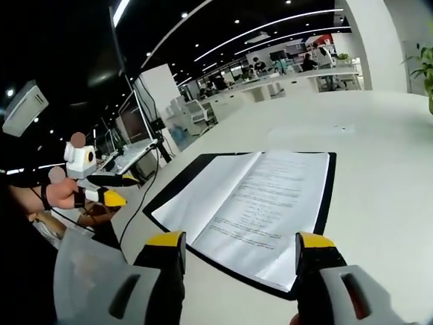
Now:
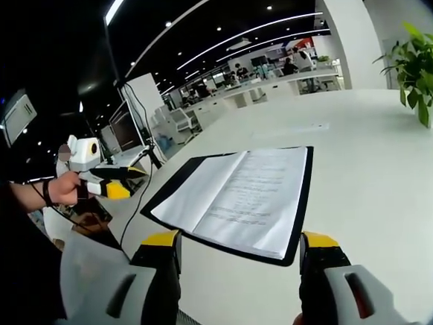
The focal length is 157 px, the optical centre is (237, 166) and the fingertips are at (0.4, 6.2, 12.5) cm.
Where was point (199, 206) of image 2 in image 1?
[202, 214]
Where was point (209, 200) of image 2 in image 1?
[213, 209]
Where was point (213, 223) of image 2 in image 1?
[214, 239]
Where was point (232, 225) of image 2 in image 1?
[236, 244]
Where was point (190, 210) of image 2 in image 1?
[191, 218]
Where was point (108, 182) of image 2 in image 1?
[105, 191]
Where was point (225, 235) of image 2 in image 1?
[226, 256]
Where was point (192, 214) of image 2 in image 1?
[193, 223]
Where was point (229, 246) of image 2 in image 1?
[231, 268]
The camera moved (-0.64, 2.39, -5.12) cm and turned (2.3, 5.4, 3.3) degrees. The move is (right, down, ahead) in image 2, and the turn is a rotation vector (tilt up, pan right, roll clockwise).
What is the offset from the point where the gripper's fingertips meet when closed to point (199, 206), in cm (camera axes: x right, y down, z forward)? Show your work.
Match in image 1: (202, 214)
Lens distortion: small
Without the rotation = (202, 214) rotated by (-2.3, -5.4, -3.3) degrees = (189, 225)
Disparity in y = 225 - 206 = 19 px
Pixels from centre = 225 - 166 = 59 px
Depth = (focal length * move down - pixels from centre * move ahead) / disparity = (157 * 2.39 - 59 * (-5.12)) / 19 = (375.23 - (-302.08)) / 19 = 677.31 / 19 = 35.6 cm
Right of the camera: about -8.9 cm
Down from the camera: about 9.3 cm
From the fingertips = (right, down, depth) - fingertips = (-8.9, 9.3, 35.6) - (0.4, 6.2, 12.5) = (-9.3, 3.1, 23.1) cm
Would closing now pinch that exact spot? no
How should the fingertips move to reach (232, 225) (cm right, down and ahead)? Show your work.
Match in image 1: (236, 244)
Lens distortion: too large to triangulate
Depth: about 26.7 cm
Right of the camera: about -0.9 cm
Down from the camera: about 10.5 cm
From the fingertips = (right, down, depth) - fingertips = (-0.9, 10.5, 26.7) - (0.4, 6.2, 12.5) = (-1.3, 4.3, 14.2) cm
Would closing now pinch that exact spot? no
